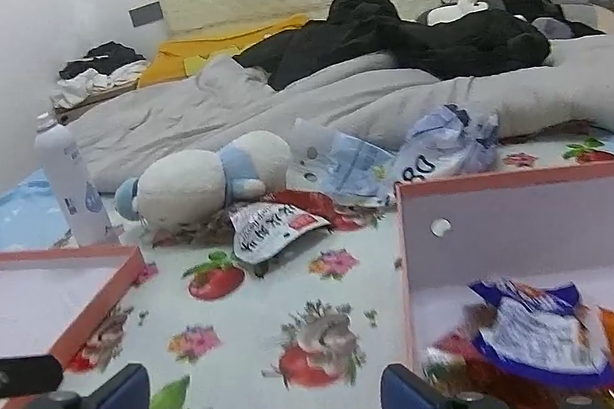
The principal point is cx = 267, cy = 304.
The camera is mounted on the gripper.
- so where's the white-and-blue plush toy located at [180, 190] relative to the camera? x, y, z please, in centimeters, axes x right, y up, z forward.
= (-11.4, 8.3, 65.4)
